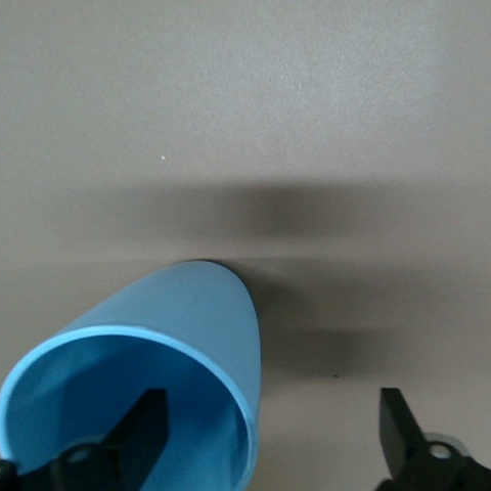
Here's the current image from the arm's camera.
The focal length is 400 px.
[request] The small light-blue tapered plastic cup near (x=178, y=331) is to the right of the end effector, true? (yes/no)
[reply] No
